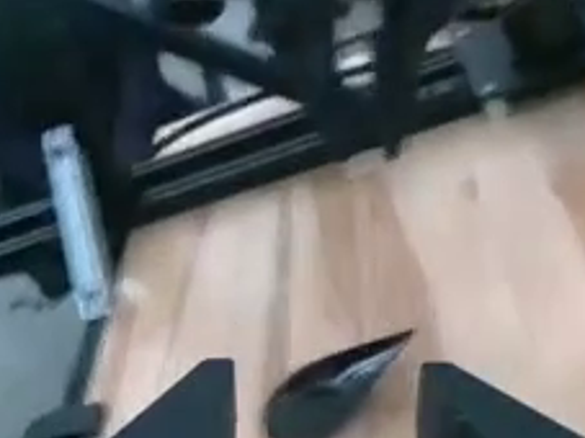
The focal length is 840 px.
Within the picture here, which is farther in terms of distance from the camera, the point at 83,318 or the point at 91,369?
the point at 83,318

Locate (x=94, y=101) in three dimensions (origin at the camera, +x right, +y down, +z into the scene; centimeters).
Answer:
(-15.0, -8.8, 62.6)

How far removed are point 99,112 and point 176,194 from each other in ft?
0.313

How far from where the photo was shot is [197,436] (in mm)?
81

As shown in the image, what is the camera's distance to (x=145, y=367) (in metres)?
0.546

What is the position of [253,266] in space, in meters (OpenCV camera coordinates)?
(-0.028, 0.034, 0.588)

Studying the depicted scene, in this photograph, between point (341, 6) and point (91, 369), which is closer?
point (341, 6)

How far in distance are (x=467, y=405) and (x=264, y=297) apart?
467mm

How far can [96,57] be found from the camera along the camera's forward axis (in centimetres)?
61.0

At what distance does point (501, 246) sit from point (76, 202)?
0.317 meters

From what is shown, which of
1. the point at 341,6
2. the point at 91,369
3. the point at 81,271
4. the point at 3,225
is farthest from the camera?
the point at 3,225

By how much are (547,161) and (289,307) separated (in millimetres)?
193

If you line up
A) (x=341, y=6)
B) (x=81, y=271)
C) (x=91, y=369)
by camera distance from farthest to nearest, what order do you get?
(x=81, y=271) > (x=91, y=369) > (x=341, y=6)

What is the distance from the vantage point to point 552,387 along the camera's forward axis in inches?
16.01

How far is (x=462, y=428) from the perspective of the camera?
0.088 meters

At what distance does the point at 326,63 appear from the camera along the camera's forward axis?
420mm

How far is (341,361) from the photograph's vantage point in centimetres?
46.0

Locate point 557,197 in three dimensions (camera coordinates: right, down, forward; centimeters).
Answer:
(16.2, -1.3, 52.1)

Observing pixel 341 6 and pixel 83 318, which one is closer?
pixel 341 6

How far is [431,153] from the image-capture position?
2.011ft

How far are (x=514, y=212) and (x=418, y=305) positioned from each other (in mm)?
90

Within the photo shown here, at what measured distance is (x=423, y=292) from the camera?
19.59 inches

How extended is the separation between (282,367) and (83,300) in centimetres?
20.0
